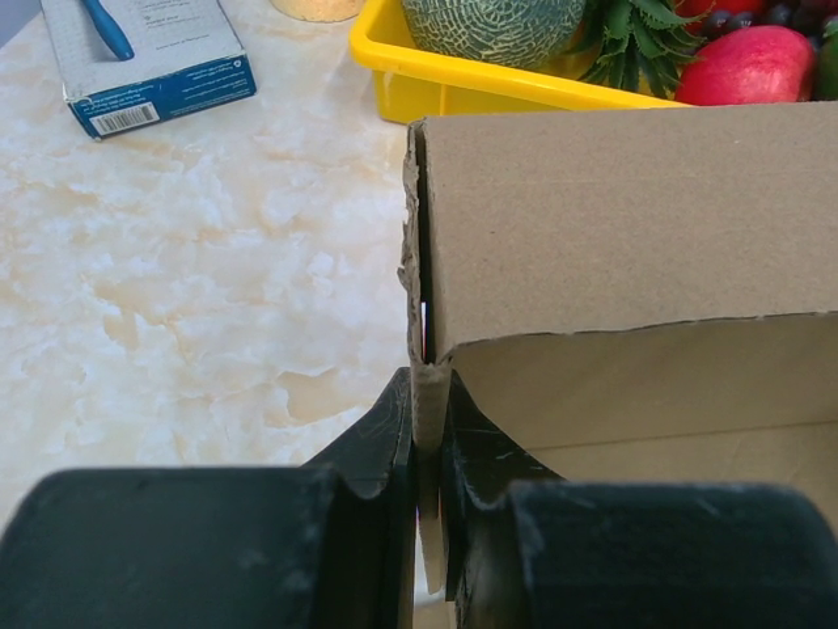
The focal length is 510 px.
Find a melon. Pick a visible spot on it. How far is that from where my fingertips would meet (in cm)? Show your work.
Where the fingertips would meet: pixel (428, 381), depth ~ 14.9 cm
Melon: pixel (513, 33), depth ~ 29.7 cm
Forward = object depth - fingertip depth = 29.7 - 14.9 = 14.8 cm
Right of the fingertips ~ 5.1 cm
Down from the fingertips ~ -18.4 cm
Distance = sqrt(forward**2 + right**2 + down**2) = sqrt(14.8**2 + 5.1**2 + (-18.4)**2) = 24.2 cm
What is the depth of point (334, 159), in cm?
33.8
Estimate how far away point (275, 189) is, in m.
0.33
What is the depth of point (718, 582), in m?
0.03
